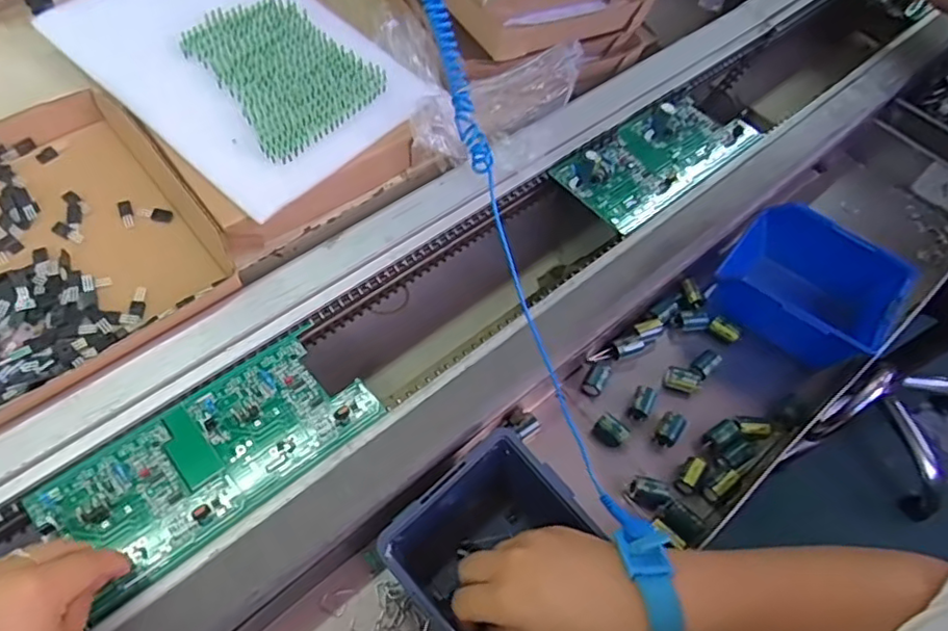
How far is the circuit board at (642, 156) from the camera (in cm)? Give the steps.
Opposite edges: (601, 217), (742, 116)
True size ~ 16.7 cm
Size in the image = sqrt((742 - 601)**2 + (217 - 116)**2) = 173 px
Focal length ~ 630 px
Depth = focal length * true size / size in the image = 630 * 16.7 / 173 = 60.8 cm
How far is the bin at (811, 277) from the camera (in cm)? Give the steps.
Opposite edges: (734, 245), (889, 334)
True size ~ 15.7 cm
Size in the image = sqrt((889 - 734)**2 + (334 - 245)**2) = 179 px
Depth = focal length * true size / size in the image = 630 * 15.7 / 179 = 55.3 cm
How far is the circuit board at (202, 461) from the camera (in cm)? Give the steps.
Opposite edges: (92, 607), (384, 412)
True size ~ 23.8 cm
Size in the image = sqrt((384 - 92)**2 + (607 - 412)**2) = 351 px
Depth = focal length * true size / size in the image = 630 * 23.8 / 351 = 42.7 cm
